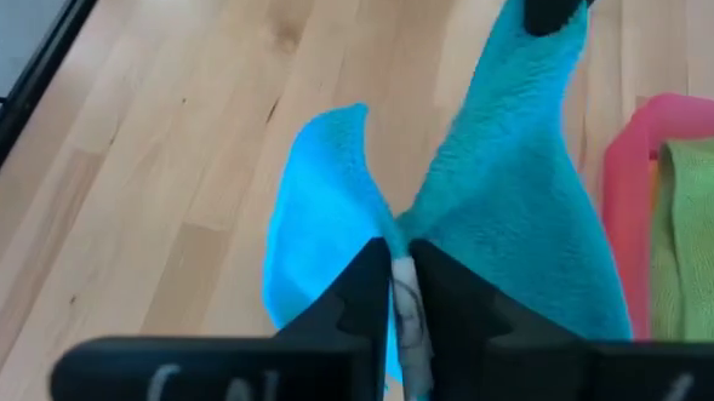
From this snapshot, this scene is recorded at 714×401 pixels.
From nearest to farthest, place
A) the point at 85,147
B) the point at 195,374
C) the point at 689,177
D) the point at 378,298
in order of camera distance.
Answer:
the point at 195,374 < the point at 378,298 < the point at 689,177 < the point at 85,147

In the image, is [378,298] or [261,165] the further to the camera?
[261,165]

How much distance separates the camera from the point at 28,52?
0.386 metres

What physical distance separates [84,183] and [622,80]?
51.3cm

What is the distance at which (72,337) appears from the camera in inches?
12.08

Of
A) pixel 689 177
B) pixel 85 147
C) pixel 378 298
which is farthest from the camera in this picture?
pixel 85 147

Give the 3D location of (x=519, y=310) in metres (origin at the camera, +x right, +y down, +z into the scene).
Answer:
(0.028, 0.019, 0.067)

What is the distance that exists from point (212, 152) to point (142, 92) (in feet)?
0.327

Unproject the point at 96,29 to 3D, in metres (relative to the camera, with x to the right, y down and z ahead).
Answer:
(-0.271, -0.178, 0.399)

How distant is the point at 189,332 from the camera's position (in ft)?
1.012

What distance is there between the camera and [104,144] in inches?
14.11

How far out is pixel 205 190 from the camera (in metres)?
0.344

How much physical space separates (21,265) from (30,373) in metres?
0.089

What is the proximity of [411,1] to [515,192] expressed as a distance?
1.125ft

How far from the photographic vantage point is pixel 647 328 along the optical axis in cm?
26.1

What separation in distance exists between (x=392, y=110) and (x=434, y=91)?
4.6 centimetres

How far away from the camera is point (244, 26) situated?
39.9 centimetres

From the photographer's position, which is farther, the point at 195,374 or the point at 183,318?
the point at 183,318

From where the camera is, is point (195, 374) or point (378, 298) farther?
point (378, 298)

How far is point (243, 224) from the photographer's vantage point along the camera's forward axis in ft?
1.098

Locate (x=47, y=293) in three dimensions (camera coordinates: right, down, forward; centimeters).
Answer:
(-25.4, 7.7, 31.7)

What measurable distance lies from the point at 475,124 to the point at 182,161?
0.297 meters

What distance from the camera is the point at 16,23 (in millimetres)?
397
